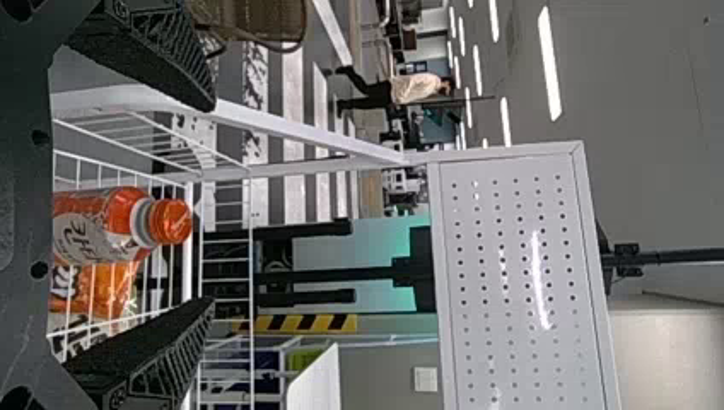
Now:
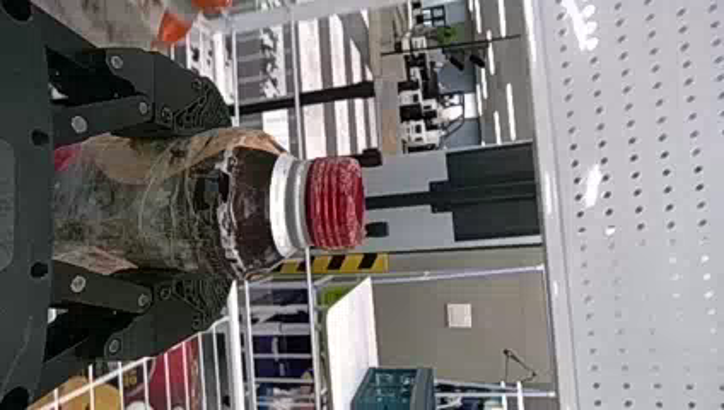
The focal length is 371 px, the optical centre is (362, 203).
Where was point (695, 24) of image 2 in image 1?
[549, 215]
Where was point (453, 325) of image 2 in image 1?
[419, 389]
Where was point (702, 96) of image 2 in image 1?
[555, 270]
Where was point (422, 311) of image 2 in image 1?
[389, 375]
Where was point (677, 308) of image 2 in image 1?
out of view
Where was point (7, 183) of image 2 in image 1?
on the gripper
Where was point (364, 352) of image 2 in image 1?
out of view
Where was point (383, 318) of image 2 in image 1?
[351, 381]
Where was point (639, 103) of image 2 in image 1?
[511, 271]
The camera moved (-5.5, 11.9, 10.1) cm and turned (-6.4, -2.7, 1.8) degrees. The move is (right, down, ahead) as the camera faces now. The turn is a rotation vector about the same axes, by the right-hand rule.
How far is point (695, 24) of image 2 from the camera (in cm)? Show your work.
In image 1: (549, 215)
Lens distortion: small
Corrected for the turn = (549, 215) rotated by (6.4, 2.7, -1.8) degrees = (572, 167)
Parallax in y = 167 − 24 = 143 px
Pixels from centre = 167 − 203 = -36 px
Depth = (focal length × move down − pixels from centre × move ahead) / parallax = (371 × 11.9 − (-36) × 10.1) / 143 = (4414.9 − (-363.6)) / 143 = 4778.5 / 143 = 33.4 cm
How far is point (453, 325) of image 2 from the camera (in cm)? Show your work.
In image 1: (419, 389)
Lens distortion: small
Corrected for the turn = (419, 389) rotated by (6.4, 2.7, -1.8) degrees = (439, 339)
Parallax in x = 439 − 453 = -14 px
Pixels from centre = 439 − 362 = 77 px
Depth = (focal length × move right − pixels from centre × move ahead) / parallax = (371 × (-5.5) − 77 × 10.1) / (-14) = (-2040.5 − 777.7) / (-14) = -2818.2 / (-14) = 201.3 cm
